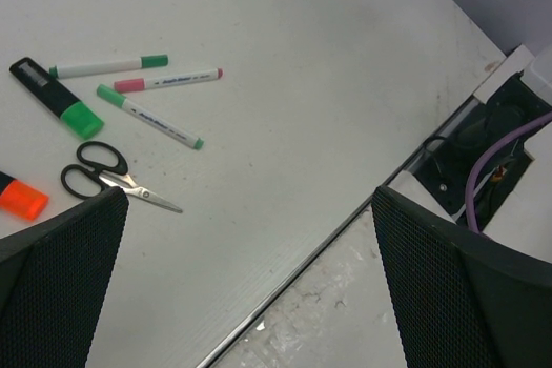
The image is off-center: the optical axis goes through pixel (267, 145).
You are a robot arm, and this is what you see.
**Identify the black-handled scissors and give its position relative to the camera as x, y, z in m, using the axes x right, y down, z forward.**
(-0.155, 0.030, 0.392)

